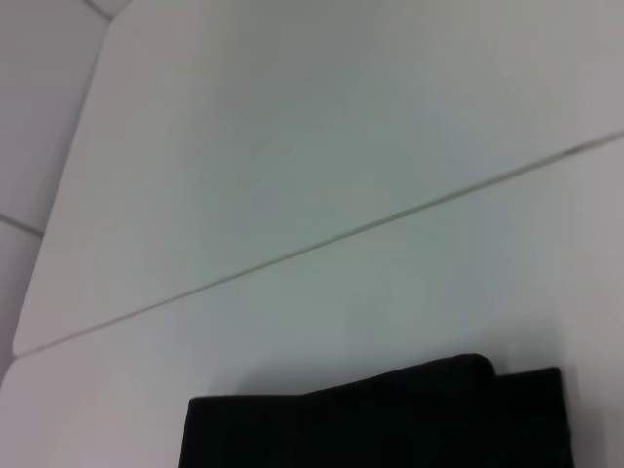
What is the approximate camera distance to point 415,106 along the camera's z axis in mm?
420

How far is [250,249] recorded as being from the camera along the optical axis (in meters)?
0.487

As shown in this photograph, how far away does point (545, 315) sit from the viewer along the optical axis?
293 mm

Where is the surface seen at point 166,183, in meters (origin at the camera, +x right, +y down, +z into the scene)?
(-0.164, -0.056, 0.643)

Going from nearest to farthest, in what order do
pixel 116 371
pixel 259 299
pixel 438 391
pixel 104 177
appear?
1. pixel 438 391
2. pixel 259 299
3. pixel 116 371
4. pixel 104 177

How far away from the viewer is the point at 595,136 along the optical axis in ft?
1.032

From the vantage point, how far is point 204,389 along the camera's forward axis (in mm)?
454

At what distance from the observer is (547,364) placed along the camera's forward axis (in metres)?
0.282

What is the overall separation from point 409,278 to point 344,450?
0.350ft

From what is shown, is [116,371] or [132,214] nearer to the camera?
[116,371]

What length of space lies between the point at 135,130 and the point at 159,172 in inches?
5.20

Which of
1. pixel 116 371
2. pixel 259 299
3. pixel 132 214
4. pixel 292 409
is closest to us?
pixel 292 409

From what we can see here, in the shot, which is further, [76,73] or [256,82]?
[76,73]

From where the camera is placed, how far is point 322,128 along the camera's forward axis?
488mm

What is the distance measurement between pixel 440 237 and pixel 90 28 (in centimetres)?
85.7

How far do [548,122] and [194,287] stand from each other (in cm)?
32.1

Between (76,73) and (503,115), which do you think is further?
(76,73)

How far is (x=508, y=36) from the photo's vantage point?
388 millimetres

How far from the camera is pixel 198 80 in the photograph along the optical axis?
694 millimetres

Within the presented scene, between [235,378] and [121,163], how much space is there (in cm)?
41.9

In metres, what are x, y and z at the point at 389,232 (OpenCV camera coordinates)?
(0.047, -0.002, 0.387)

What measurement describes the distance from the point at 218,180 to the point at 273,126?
77 millimetres

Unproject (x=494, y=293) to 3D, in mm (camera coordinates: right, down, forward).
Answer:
(94, 31, 316)
